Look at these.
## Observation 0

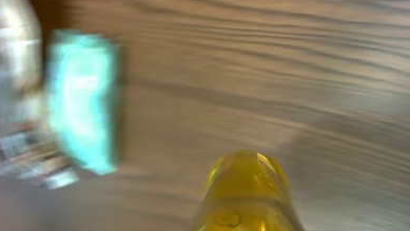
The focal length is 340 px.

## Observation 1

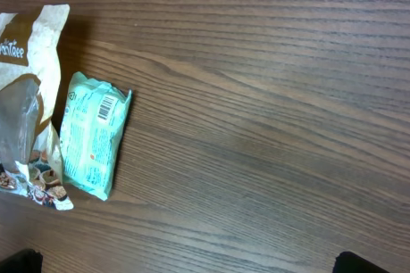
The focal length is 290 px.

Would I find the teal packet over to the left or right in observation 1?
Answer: Left
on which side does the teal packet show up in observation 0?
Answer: Left
